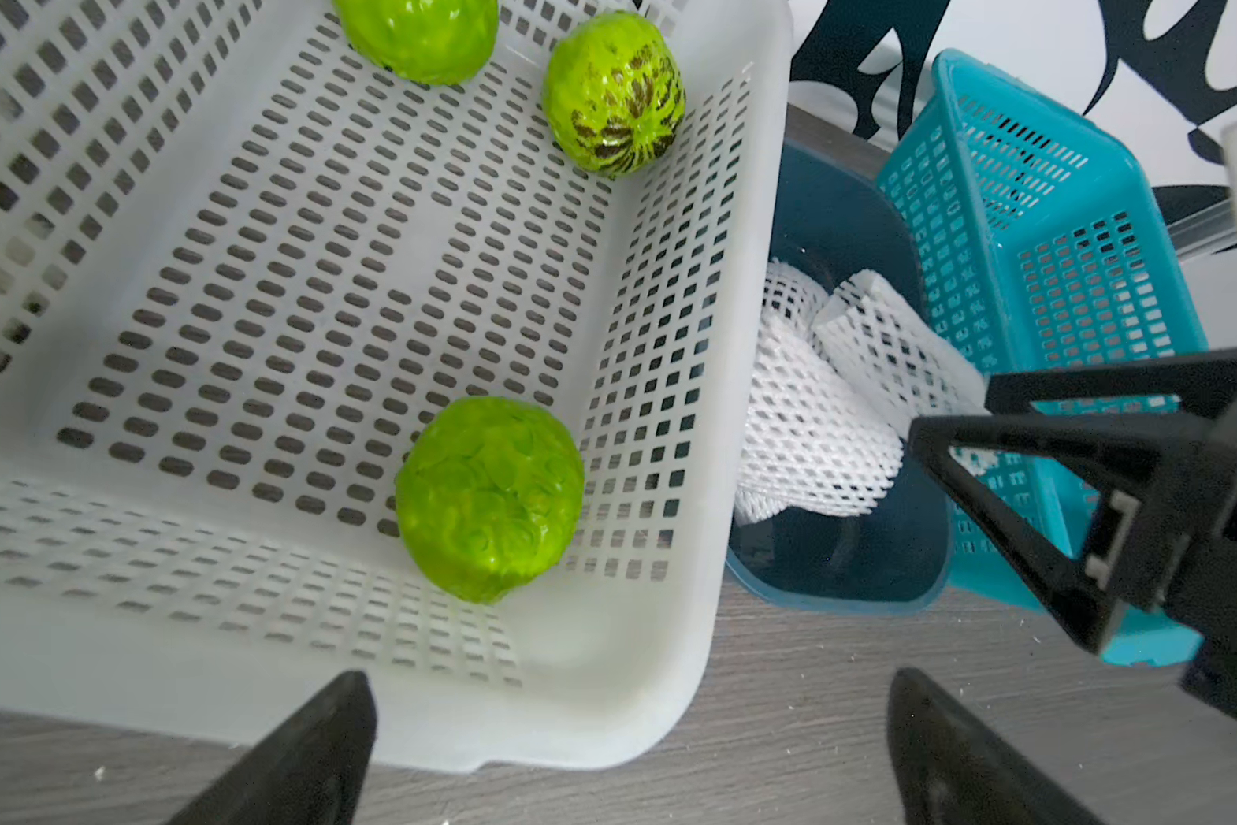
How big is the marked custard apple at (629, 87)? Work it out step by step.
Real size ~ 7.1 cm
Endpoints: (550, 125), (676, 65)
Size in pixels = sqrt((676 - 550)**2 + (125 - 65)**2) = 140 px
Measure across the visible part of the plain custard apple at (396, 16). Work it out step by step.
Real size ~ 7.1 cm
Endpoints: (340, 16), (498, 16)
Size in pixels = 498 - 340 = 158 px
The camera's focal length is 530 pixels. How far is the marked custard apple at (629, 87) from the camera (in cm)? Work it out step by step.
Distance = focal length * real size / size in pixels = 530 * 7.1 / 140 = 26.9 cm
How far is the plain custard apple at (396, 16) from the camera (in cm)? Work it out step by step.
Distance = focal length * real size / size in pixels = 530 * 7.1 / 158 = 23.8 cm
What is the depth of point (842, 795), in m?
0.29
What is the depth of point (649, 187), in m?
0.31
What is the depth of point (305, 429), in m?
0.23
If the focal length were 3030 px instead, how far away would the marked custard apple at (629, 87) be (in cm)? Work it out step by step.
Distance = focal length * real size / size in pixels = 3030 * 7.1 / 140 = 153.7 cm
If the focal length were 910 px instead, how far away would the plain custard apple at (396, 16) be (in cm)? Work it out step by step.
Distance = focal length * real size / size in pixels = 910 * 7.1 / 158 = 40.9 cm
